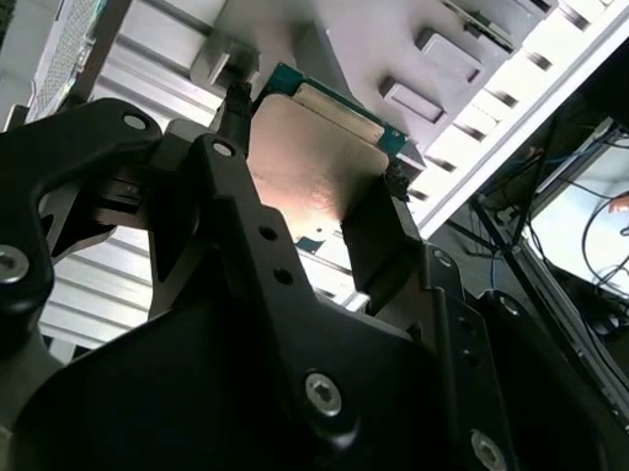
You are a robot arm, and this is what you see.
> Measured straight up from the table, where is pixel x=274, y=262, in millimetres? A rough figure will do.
It's 324 millimetres up.
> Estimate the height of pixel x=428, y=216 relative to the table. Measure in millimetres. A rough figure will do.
Its height is 0 millimetres.
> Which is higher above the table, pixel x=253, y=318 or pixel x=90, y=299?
It's pixel x=253, y=318.
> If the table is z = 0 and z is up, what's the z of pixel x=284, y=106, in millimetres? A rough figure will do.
Its height is 257 millimetres.
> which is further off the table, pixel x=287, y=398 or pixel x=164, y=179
It's pixel x=287, y=398.
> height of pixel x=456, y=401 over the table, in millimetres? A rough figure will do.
It's 343 millimetres up.
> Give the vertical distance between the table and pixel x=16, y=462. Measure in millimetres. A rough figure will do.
It's 356 millimetres up.
